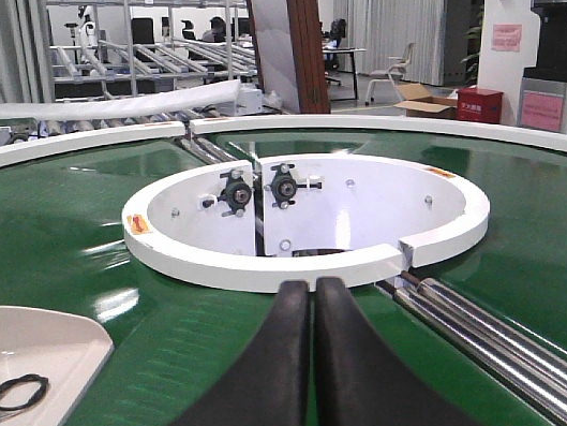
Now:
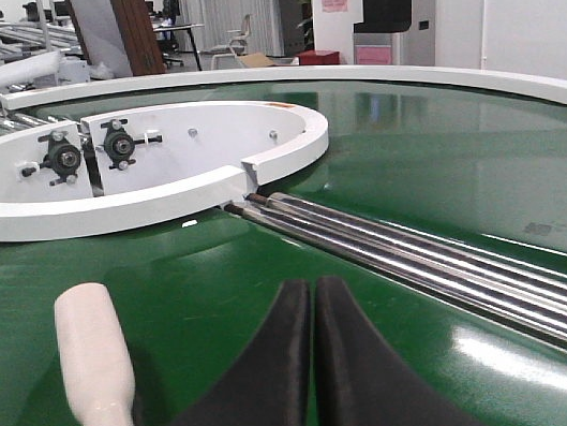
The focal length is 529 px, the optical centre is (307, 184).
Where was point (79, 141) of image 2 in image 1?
[251, 178]
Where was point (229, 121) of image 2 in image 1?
[387, 179]
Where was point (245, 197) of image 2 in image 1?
[398, 275]
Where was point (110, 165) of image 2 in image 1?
[273, 203]
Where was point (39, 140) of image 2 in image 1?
[220, 176]
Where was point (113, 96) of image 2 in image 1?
[281, 130]
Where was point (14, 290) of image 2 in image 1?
[196, 336]
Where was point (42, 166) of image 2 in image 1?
[219, 199]
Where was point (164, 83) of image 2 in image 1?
[328, 123]
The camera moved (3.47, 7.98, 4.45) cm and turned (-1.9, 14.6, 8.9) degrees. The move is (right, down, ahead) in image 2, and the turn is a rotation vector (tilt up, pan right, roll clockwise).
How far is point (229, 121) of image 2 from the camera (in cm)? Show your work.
Same point in image 1: (387, 179)
Lens distortion: small
Corrected for the turn = (387, 179) rotated by (1.9, -14.6, -8.9) degrees = (249, 160)
Parallax in y = 160 − 121 = 39 px
Pixels from centre = 160 − 184 = -24 px
Depth = (focal length × move down − pixels from centre × move ahead) ÷ parallax = (529 × 7.98 − (-24) × 4.45) ÷ 39 = (4221.42 − (-106.8)) ÷ 39 = 4328.22 ÷ 39 = 111.0 cm
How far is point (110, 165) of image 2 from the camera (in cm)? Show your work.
Same point in image 1: (273, 203)
Lens distortion: small
Corrected for the turn = (273, 203) rotated by (1.9, -14.6, -8.9) degrees = (135, 202)
Parallax in y = 202 − 165 = 37 px
Pixels from centre = 202 − 184 = 18 px
Depth = (focal length × move down − pixels from centre × move ahead) ÷ parallax = (529 × 7.98 − 18 × 4.45) ÷ 37 = (4221.42 − 80.1) ÷ 37 = 4141.32 ÷ 37 = 111.9 cm
